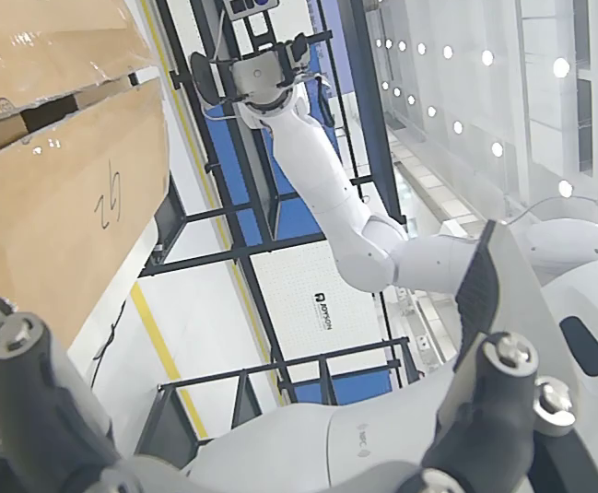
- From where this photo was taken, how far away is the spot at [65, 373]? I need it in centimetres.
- Depth: 8.0 cm.
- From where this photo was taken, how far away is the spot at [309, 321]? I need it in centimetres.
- Depth: 361.6 cm.
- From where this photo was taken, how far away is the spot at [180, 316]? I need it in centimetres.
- Depth: 229.2 cm.
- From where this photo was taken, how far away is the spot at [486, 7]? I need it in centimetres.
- Depth: 516.0 cm.
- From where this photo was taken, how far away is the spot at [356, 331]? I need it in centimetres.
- Depth: 365.6 cm.
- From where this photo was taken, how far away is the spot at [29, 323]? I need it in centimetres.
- Depth: 8.2 cm.
